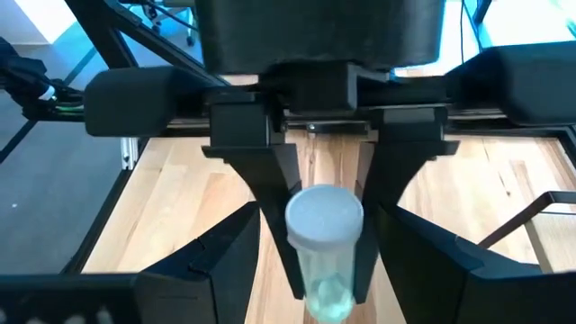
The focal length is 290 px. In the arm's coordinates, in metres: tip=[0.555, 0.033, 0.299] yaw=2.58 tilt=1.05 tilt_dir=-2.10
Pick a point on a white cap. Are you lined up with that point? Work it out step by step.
White cap: at (325, 238)
Going straight down, the gripper lands at: (321, 212)
Gap right in the picture ≈ 0.000 m
Gap up in the picture ≈ -0.014 m
Picture right, in the arm's axes = (cos(yaw), sin(yaw)) = (cos(2.58), sin(2.58)) = (-0.846, 0.533)
Picture up, in the arm's axes = (-sin(yaw), cos(yaw)) = (-0.533, -0.846)
Move = gap right × picture right + gap up × picture up = 0.000 × (-0.846, 0.533) + (-0.014) × (-0.533, -0.846) = (0.007, 0.012) m
New position = tip + move = (0.555, 0.033) + (0.007, 0.012) = (0.562, 0.045) m
Distance to move = √(0.007² + 0.012²) = 0.014 m
Lined up (within 0.02 m)? 0.014 < 0.02, so yes
